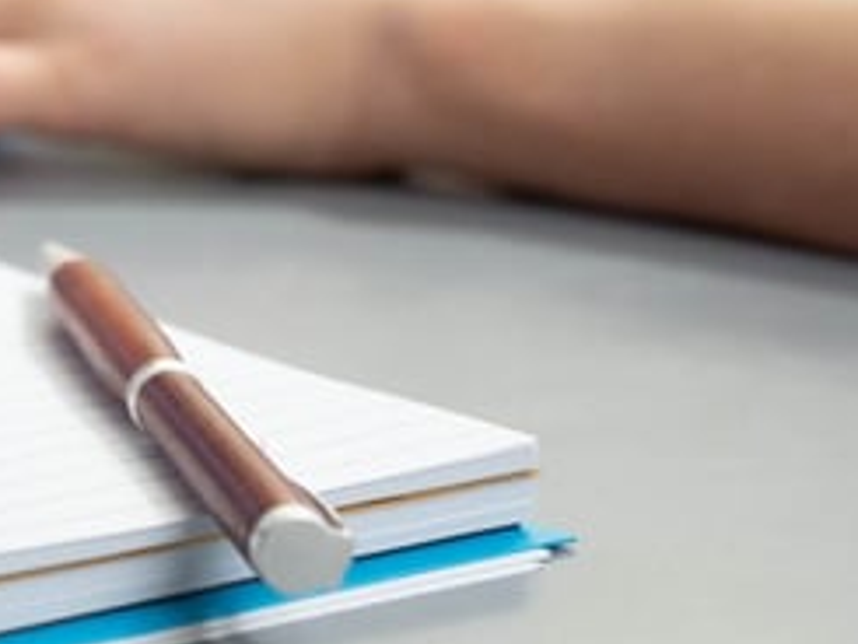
Looking at this photo, is point (800, 36) farther from the camera than the ballpoint pen?
A) No B) Yes
B)
Estimate the distance between the camera and point (663, 180).
A) 180 mm B) 360 mm C) 721 mm
C)
Checking: how far is point (663, 180) from the ballpoint pen near (197, 432)?
A) 67 mm B) 238 mm C) 126 mm
B)
Depth to point (667, 106), please.
A) 722 mm B) 1386 mm C) 2660 mm
A)
Tell me the distance from the viewpoint to point (562, 92).
A) 465 mm B) 733 mm
B)
Between point (800, 36) and point (667, 106), how far is it?
A) 26 mm B) 54 mm
A)
